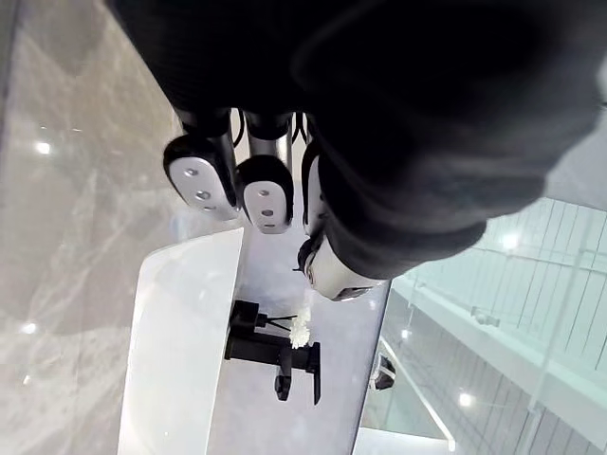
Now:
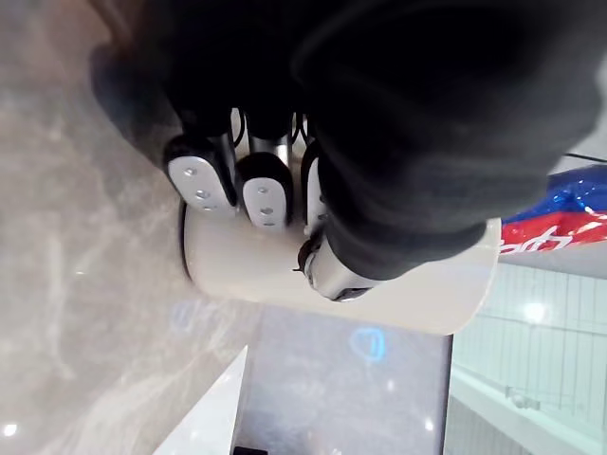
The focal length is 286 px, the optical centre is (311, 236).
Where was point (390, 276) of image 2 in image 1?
on the gripper
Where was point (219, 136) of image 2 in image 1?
on the gripper
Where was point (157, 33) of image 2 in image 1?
on the gripper
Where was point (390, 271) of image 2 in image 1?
on the gripper
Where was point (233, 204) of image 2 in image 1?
on the gripper
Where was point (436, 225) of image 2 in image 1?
on the gripper
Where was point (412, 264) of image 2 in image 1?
on the gripper
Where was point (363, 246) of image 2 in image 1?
on the gripper
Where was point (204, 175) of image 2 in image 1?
on the gripper
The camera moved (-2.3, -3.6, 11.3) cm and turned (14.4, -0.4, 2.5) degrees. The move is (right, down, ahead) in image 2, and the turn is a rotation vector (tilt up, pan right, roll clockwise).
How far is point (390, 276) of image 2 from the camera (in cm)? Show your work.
Match in image 1: it moves with the camera, so can't triangulate
Depth by eye ≈ 9.5 cm
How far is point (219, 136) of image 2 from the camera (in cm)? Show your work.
Match in image 1: it moves with the camera, so can't triangulate
Depth by eye ≈ 9.3 cm
